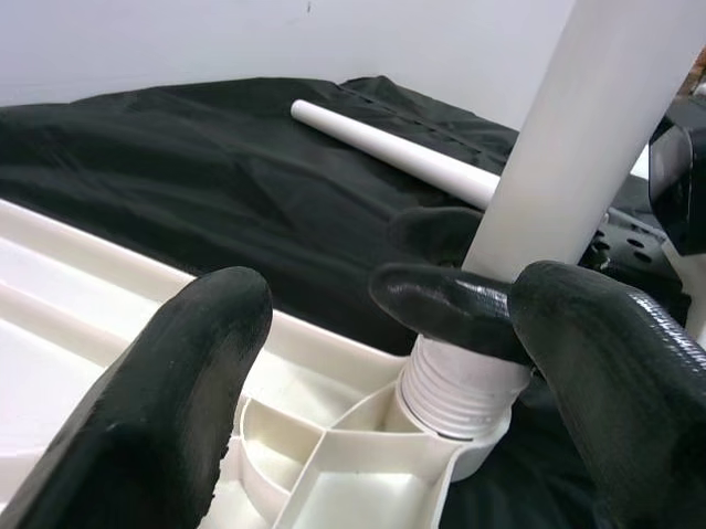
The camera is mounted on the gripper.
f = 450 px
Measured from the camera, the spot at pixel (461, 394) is 7.4 inches away.
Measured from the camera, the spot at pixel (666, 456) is 2.2 inches away.
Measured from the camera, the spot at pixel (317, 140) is 21.0 inches away.
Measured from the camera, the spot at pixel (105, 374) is 2.4 inches away.
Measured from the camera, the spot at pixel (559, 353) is 3.2 inches away.
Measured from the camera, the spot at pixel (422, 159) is 17.5 inches away.
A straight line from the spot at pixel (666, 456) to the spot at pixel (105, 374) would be 2.9 inches long.
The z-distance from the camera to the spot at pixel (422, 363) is 7.8 inches.
